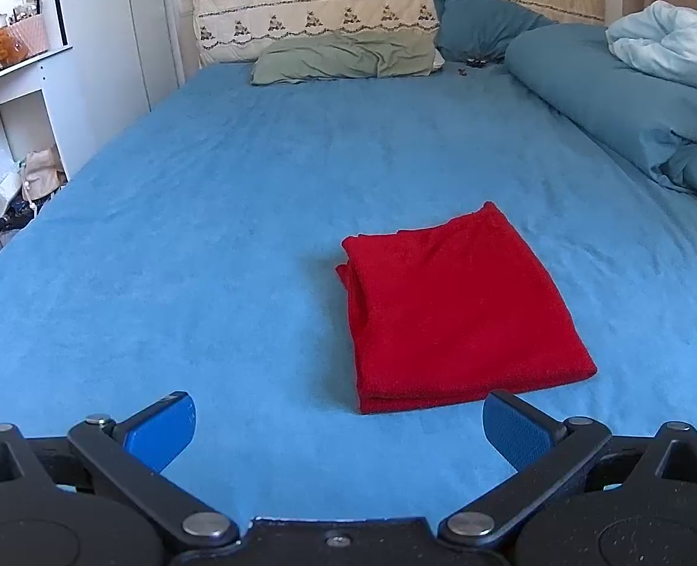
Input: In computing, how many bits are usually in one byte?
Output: Eight bits
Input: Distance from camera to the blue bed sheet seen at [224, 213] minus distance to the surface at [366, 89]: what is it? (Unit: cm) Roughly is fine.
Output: -57cm
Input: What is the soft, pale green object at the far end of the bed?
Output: It is a pillow.
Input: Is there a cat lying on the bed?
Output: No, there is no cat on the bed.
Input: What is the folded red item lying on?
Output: A blue bed sheet
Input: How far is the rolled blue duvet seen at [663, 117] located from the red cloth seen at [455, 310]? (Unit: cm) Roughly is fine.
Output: 61cm
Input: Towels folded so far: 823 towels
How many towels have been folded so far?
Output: 823 towels
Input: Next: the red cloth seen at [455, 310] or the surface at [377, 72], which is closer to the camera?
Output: the red cloth seen at [455, 310]
